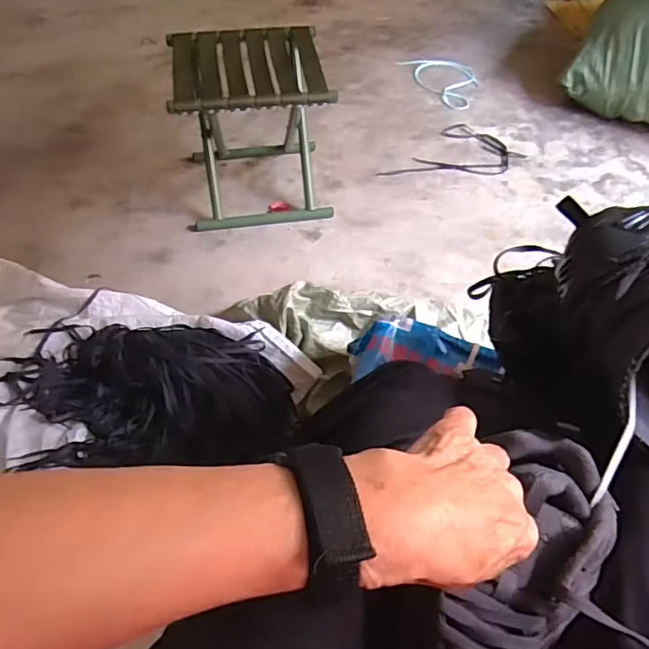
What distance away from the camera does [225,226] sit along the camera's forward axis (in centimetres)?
118.9

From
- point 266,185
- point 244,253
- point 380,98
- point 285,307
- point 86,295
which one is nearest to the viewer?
point 285,307

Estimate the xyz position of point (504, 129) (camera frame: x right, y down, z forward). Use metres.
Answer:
(0.485, -0.526, 1.426)

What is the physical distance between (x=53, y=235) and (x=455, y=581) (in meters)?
1.191

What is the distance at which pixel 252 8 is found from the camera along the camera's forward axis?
1853mm

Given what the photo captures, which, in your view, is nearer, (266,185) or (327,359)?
(327,359)

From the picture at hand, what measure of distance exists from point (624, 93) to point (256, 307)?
1150mm

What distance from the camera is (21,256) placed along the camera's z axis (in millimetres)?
1115

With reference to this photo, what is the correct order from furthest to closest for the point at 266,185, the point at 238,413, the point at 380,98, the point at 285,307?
the point at 380,98 > the point at 266,185 > the point at 285,307 > the point at 238,413

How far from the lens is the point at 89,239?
3.794 ft

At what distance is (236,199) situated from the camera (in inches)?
49.14

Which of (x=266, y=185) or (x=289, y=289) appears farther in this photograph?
(x=266, y=185)

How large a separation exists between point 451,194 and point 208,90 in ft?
1.966

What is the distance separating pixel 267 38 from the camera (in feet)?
3.532

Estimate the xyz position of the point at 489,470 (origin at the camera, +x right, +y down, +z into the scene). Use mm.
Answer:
(84, 74, 270)

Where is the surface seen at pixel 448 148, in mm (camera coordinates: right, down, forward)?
(322, -457, 1372)

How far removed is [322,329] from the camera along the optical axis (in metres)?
0.921

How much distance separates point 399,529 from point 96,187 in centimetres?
126.6

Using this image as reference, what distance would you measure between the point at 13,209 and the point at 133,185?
0.875ft

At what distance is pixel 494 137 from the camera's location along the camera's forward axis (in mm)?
1413

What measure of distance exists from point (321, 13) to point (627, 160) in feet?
3.609

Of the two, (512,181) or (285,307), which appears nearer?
(285,307)

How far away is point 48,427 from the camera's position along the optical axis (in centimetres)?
83.8
